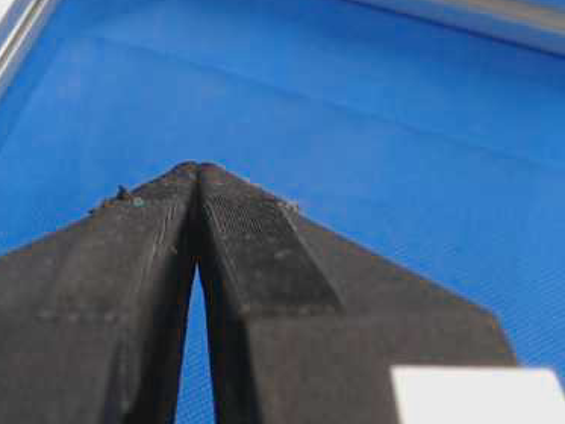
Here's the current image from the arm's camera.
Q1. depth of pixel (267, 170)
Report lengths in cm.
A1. About 27.9 centimeters.

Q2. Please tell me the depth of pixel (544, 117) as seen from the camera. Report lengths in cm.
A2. About 30.8 centimeters.

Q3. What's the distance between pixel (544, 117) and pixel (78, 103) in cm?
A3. About 14.4 centimeters.

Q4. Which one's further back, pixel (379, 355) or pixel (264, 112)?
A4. Pixel (264, 112).

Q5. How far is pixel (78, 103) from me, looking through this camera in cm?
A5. About 28.2 centimeters.

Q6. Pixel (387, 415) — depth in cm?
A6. About 6.7 centimeters.

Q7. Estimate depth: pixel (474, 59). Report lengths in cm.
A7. About 31.8 centimeters.

